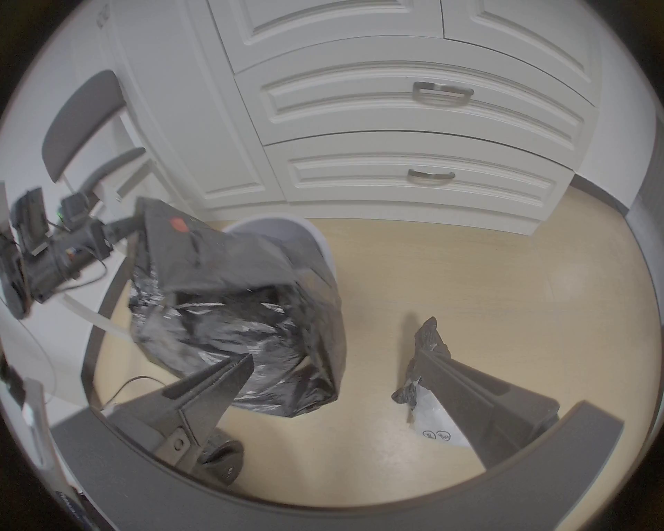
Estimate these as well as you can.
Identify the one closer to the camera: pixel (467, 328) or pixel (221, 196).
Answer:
The nearer one is pixel (467, 328).
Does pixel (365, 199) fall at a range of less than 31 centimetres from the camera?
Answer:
no
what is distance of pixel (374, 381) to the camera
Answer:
Depth: 30.3 centimetres.
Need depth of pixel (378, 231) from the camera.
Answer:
Its depth is about 50.2 centimetres.
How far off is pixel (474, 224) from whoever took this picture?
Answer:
About 43.5 centimetres from the camera.
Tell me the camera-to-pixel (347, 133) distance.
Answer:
Roughly 32.3 centimetres from the viewpoint.
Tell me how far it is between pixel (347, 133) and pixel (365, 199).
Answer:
That's roughly 18.9 centimetres.
